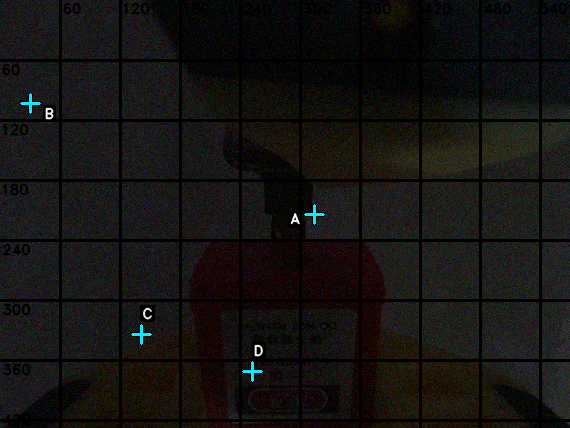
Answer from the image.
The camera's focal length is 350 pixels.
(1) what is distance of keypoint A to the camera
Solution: 17.1 centimeters
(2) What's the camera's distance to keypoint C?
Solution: 18.7 centimeters
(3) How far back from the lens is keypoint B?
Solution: 26.3 centimeters
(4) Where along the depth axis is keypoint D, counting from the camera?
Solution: 7.2 centimeters
